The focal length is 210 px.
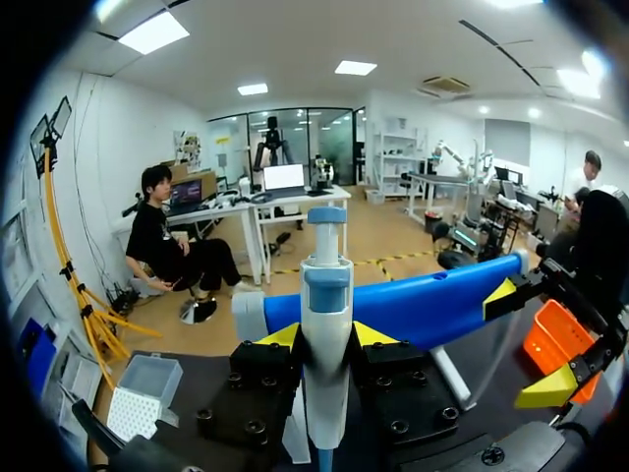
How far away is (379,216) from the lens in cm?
333.3

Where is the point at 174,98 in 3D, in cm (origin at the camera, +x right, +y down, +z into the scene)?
(-280.5, -275.2, 237.5)

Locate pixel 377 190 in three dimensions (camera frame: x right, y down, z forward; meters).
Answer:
(1.144, -1.198, 4.285)

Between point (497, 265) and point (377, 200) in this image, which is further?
point (377, 200)

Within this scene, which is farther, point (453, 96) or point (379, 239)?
point (453, 96)

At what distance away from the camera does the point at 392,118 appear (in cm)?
375.2

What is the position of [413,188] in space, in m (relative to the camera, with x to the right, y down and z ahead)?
(1.447, -0.943, 3.109)

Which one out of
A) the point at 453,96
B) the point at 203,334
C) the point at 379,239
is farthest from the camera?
the point at 453,96

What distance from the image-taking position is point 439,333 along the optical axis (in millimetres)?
148

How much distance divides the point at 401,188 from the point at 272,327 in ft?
15.137

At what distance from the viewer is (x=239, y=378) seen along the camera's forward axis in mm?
64

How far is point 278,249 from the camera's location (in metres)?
2.411

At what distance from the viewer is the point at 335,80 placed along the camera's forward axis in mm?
3202

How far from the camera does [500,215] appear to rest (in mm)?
2050

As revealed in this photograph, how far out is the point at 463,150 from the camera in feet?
13.843

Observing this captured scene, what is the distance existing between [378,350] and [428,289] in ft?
0.289

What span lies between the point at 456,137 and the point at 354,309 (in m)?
5.915

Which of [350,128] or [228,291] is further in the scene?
[350,128]

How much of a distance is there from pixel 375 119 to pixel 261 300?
4.678 m

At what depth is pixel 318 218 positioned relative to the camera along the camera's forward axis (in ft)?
0.302

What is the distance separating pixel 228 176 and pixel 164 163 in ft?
8.427

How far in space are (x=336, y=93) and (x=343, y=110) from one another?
70.2 centimetres

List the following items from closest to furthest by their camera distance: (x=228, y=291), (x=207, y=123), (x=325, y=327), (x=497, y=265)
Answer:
(x=325, y=327)
(x=497, y=265)
(x=228, y=291)
(x=207, y=123)
